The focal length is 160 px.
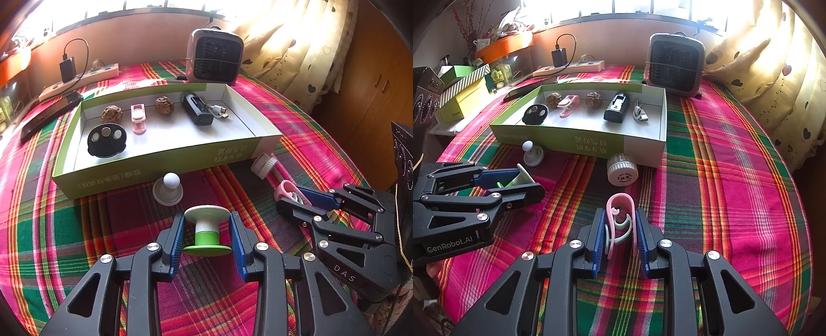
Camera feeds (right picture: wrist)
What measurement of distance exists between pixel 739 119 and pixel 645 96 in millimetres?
212

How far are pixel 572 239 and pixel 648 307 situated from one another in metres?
0.080

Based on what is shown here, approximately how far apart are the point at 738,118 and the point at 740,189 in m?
0.212

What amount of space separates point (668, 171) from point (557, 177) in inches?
4.53

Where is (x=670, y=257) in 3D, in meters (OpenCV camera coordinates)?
(0.025, 0.041, 0.066)

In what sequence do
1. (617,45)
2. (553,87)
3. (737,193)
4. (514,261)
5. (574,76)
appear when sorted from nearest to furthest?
(514,261) < (737,193) < (553,87) < (574,76) < (617,45)

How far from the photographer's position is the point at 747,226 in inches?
4.48

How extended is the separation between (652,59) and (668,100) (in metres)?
0.091

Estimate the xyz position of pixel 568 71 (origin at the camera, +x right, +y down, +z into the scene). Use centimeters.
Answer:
(-16.2, -32.9, 41.7)

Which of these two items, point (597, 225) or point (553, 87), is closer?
point (597, 225)

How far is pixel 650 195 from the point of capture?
0.142 m

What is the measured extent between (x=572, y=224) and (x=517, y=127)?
0.445 ft

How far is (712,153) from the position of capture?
17.7 cm

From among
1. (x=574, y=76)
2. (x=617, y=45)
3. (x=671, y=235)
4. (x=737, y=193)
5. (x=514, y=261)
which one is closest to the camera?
(x=514, y=261)

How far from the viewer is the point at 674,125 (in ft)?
0.705

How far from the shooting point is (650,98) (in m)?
0.239

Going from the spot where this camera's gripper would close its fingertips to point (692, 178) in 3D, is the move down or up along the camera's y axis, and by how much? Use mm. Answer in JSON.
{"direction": "up", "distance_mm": 31}

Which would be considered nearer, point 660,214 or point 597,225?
point 597,225

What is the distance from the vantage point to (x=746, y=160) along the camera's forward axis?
17.2 cm

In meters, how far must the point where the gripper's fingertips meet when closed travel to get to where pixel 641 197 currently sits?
0.028

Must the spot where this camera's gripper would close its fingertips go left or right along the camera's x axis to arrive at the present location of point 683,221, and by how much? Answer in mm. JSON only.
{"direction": "right", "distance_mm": 55}

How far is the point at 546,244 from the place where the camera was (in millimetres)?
112

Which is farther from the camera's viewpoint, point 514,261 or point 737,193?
point 737,193

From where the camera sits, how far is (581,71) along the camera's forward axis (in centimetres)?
41.6

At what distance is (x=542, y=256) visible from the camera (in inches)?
2.74

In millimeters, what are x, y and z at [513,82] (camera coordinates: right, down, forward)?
(-431, -373, 470)

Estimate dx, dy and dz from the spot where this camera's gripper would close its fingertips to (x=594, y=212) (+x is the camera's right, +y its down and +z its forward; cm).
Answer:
(-2.2, -0.3, 0.3)
